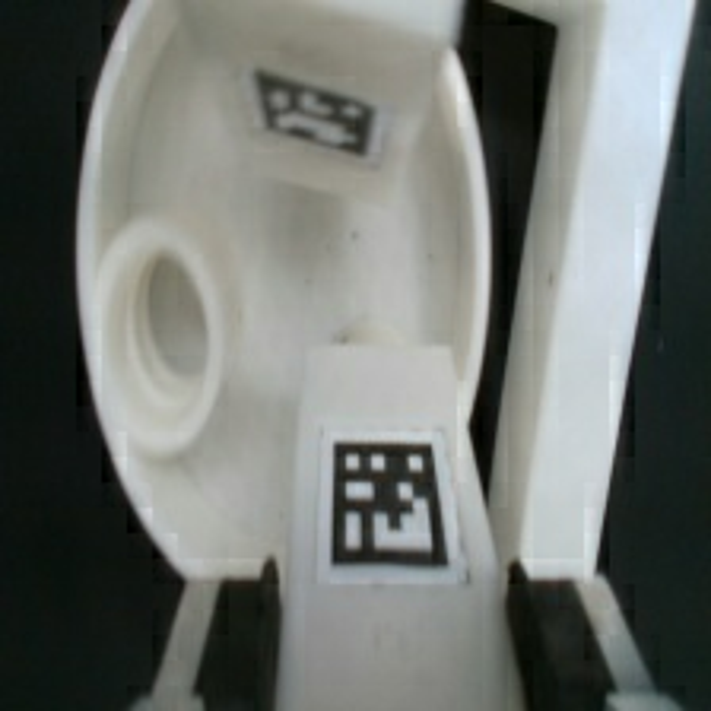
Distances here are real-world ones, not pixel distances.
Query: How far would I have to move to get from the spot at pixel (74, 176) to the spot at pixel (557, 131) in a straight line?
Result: approx 0.139 m
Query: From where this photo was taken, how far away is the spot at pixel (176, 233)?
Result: It's about 0.136 m away.
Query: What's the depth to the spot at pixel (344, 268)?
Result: Roughly 0.149 m.
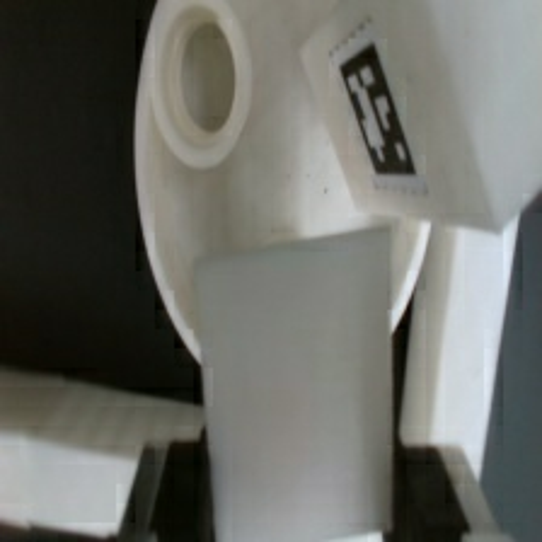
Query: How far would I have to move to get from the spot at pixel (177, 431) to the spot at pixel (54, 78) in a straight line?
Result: approx 0.094 m
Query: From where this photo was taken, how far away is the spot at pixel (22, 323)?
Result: It's about 0.169 m away.
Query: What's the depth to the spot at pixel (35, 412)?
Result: Roughly 0.148 m.
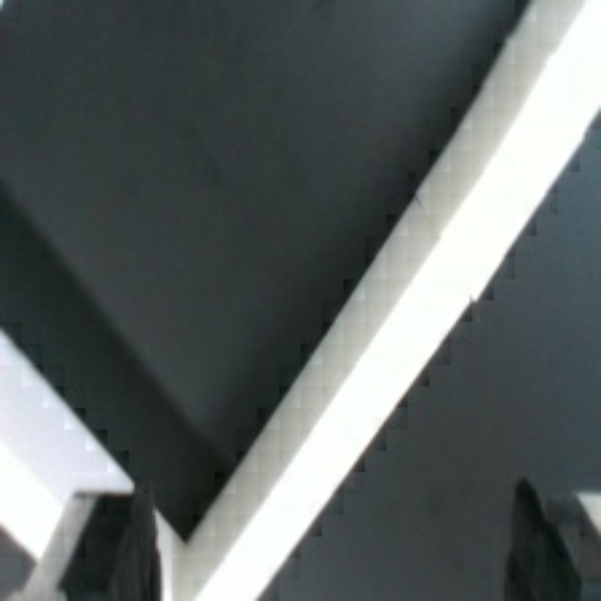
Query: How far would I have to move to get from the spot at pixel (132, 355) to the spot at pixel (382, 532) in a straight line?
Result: approx 0.140 m
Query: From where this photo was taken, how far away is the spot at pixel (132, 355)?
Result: It's about 0.194 m away.
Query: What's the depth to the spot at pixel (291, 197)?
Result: Roughly 0.182 m.
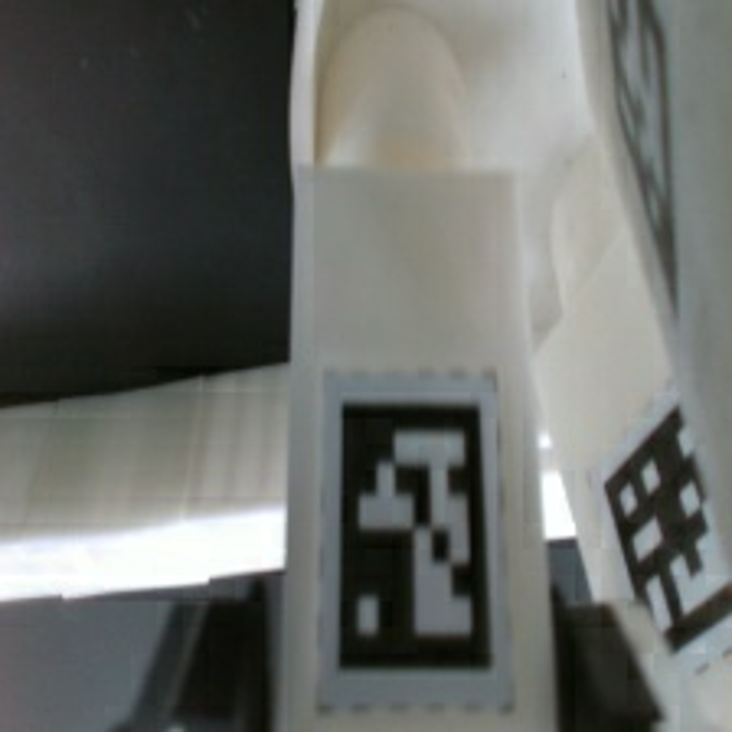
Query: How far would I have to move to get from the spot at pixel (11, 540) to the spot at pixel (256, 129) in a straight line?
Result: approx 0.105 m
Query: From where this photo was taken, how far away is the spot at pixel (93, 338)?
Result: It's about 0.161 m away.
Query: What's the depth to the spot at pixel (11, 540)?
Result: Roughly 0.156 m.
